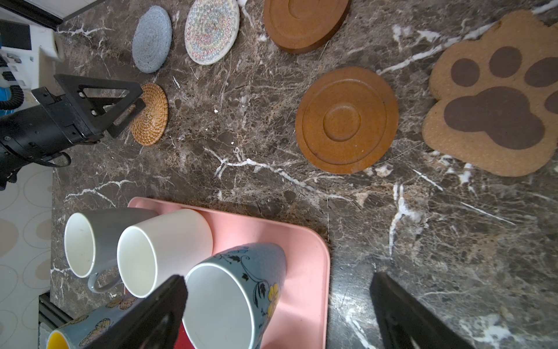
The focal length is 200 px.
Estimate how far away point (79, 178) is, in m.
0.473
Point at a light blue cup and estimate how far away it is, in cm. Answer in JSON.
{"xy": [237, 315], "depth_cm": 20.4}
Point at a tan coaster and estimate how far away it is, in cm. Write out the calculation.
Position in the image: (148, 125)
Edge pixels: (142, 144), (160, 86)
Apparent span = sqrt((160 - 142)^2 + (144 - 86)^2) = 61 px
Real span: about 10.5 cm
Depth = focal length * real span / apparent span = 200 * 10.5 / 61 = 34.4 cm
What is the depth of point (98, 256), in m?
0.250
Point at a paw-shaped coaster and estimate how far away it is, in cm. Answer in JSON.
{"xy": [491, 122], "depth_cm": 17.0}
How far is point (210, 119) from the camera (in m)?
0.303
